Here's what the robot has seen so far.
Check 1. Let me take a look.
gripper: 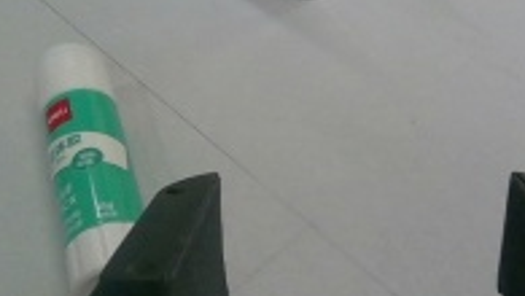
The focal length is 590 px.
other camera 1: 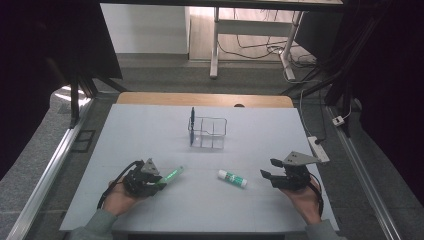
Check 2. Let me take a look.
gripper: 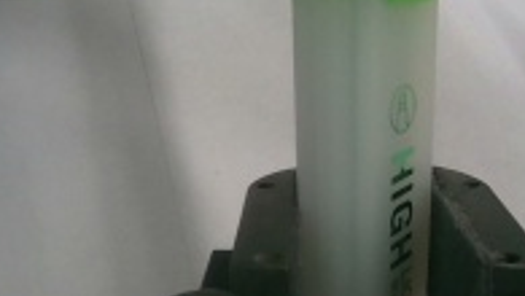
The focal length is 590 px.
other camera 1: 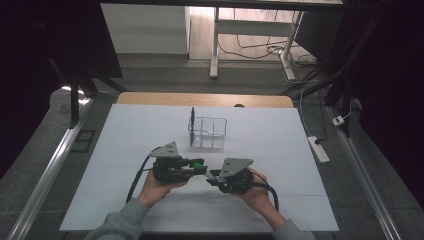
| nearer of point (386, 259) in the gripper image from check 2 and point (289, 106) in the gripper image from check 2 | point (386, 259) in the gripper image from check 2 |
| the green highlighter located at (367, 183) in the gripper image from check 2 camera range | 8.1 cm |
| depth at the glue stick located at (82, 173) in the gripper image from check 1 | 17.9 cm |
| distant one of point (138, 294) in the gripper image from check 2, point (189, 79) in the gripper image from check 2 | point (189, 79) in the gripper image from check 2 |
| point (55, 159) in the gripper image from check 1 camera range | 18.7 cm |
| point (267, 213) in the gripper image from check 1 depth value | 19.5 cm |
